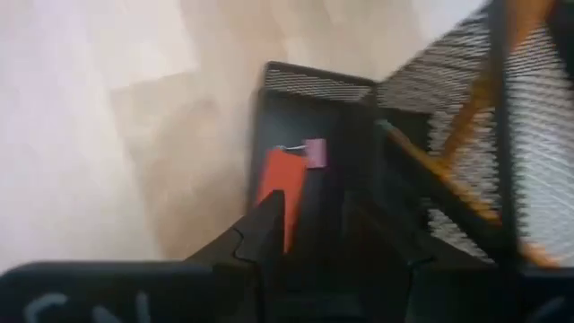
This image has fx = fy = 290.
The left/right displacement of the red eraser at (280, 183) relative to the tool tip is 0.5 in left.
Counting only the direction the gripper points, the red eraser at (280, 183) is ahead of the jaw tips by 1.0 in.
